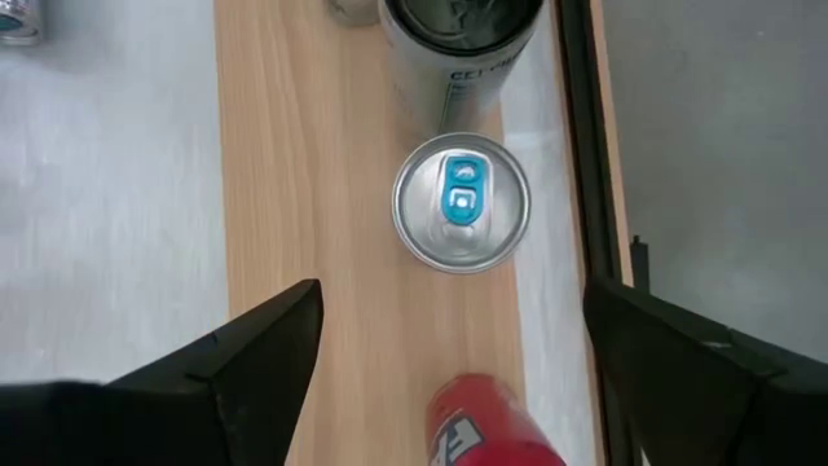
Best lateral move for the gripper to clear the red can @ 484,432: left.
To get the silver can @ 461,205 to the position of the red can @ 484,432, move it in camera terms 1.5 cm right, 10.1 cm down and 3.5 cm forward.
